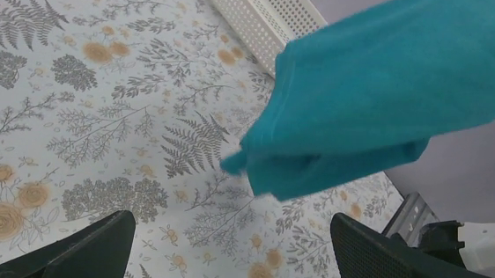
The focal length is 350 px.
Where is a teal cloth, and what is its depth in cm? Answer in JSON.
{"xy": [420, 67], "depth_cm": 24.0}
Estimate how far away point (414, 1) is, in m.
0.255
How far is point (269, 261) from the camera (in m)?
0.512
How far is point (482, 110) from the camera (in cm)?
25.4
